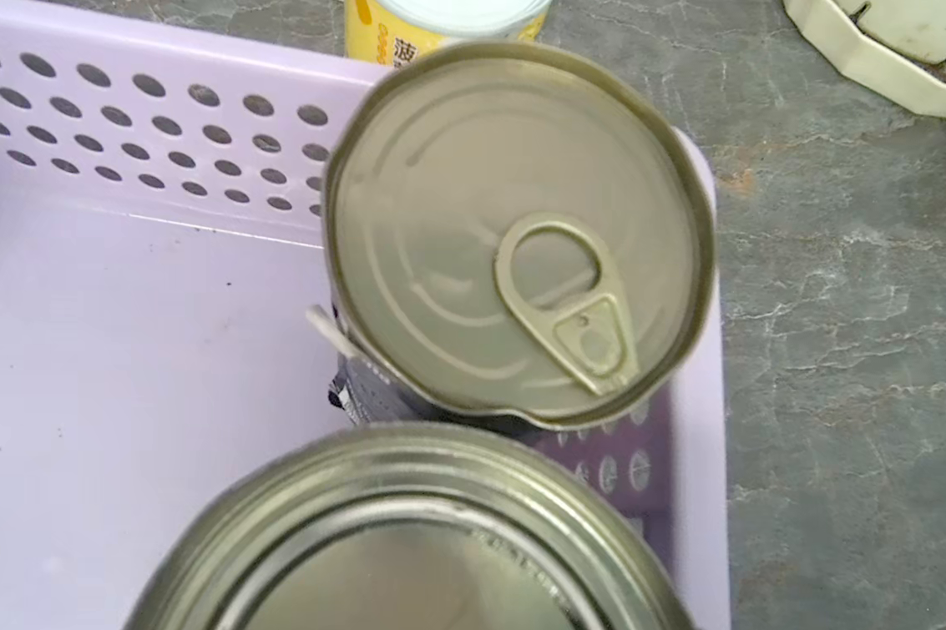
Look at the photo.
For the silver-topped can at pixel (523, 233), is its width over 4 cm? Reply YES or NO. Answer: YES
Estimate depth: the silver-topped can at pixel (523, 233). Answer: 10.2 cm
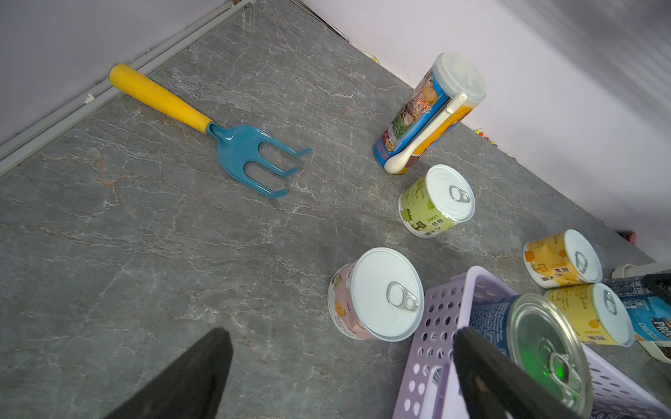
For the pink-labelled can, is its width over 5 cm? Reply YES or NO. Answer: YES
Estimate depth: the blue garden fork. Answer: 27.8 cm
